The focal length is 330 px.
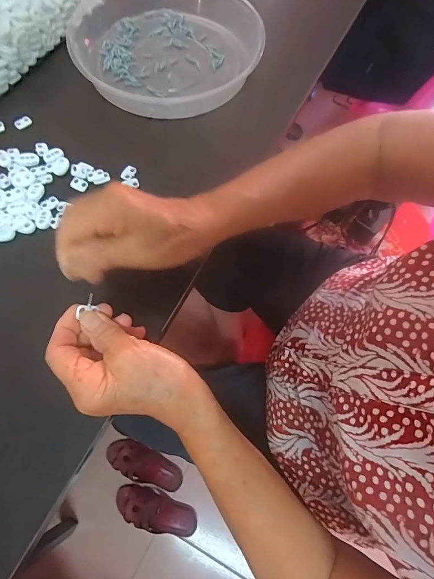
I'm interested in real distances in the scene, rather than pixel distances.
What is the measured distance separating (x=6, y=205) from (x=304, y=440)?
39.7 centimetres

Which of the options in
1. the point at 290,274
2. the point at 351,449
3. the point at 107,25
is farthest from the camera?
the point at 290,274

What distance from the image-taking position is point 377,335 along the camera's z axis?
0.847 feet

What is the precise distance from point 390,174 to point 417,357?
157 mm

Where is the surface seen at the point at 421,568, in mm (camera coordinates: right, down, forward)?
(114, 156, 181)

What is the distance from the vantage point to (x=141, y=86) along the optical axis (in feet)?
1.406

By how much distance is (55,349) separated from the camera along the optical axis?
222 mm

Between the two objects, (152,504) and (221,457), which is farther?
(152,504)

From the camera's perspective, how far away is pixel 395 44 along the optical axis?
833mm

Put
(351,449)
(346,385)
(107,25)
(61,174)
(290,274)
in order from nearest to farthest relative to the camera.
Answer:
(351,449)
(346,385)
(61,174)
(107,25)
(290,274)

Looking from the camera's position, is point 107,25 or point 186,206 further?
point 107,25

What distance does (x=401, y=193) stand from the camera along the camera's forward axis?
30.4 cm

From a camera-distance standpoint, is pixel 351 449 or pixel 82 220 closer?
pixel 82 220

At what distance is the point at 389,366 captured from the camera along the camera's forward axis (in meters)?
0.247

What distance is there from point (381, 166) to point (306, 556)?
1.036 feet

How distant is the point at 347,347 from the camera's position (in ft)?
0.979

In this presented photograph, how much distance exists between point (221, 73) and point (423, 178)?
298mm

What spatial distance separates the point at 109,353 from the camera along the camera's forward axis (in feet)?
0.743

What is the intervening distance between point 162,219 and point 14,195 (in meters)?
0.209

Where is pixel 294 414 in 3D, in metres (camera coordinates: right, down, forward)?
(0.084, 0.137, 0.357)

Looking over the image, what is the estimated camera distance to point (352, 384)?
0.891 ft

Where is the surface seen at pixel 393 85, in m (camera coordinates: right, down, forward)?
(0.450, -0.519, 0.890)

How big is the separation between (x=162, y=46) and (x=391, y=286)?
434 millimetres
